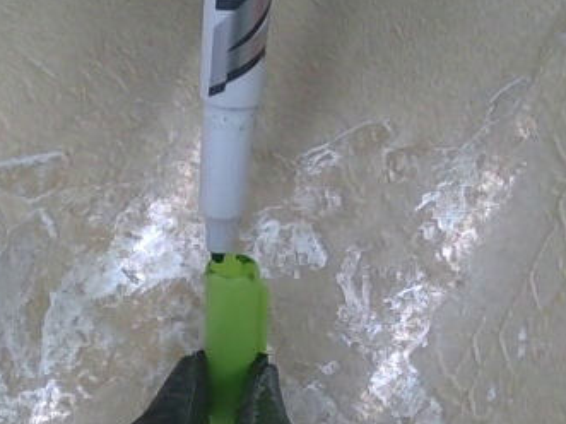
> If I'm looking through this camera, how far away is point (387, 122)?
Around 16.8 cm.
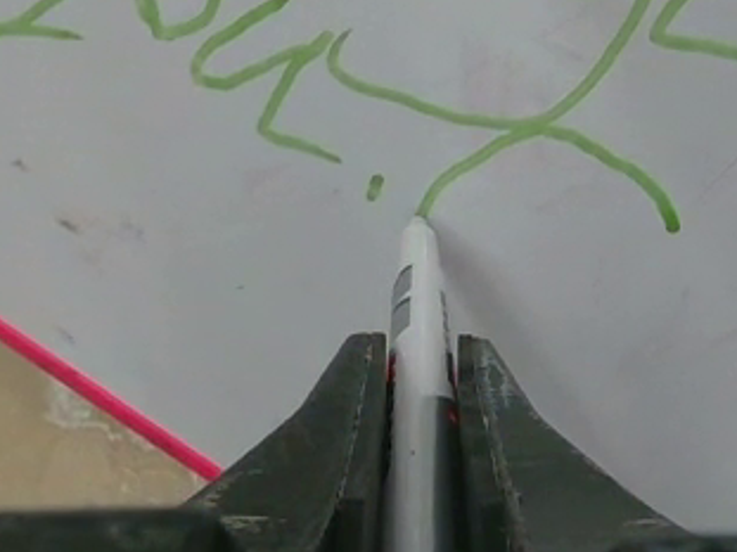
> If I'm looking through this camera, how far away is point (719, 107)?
Around 17.5 cm.
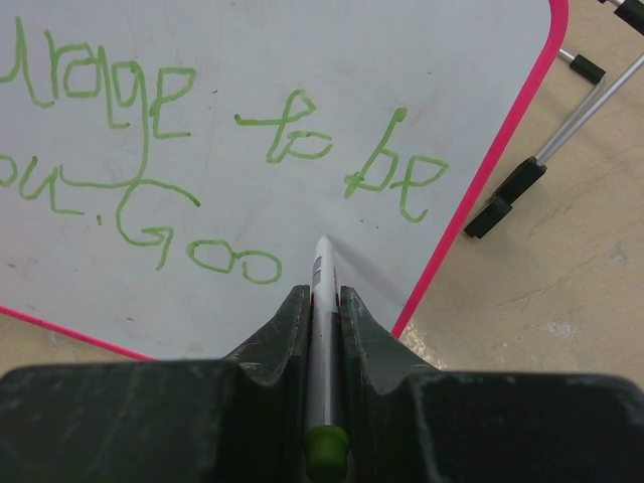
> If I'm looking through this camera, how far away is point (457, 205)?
Around 20.3 cm.
